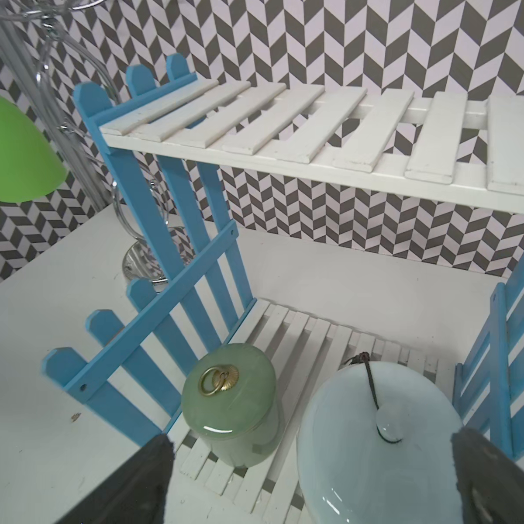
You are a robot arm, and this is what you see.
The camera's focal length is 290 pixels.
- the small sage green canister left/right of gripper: left
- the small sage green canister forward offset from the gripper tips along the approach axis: 0.108 m
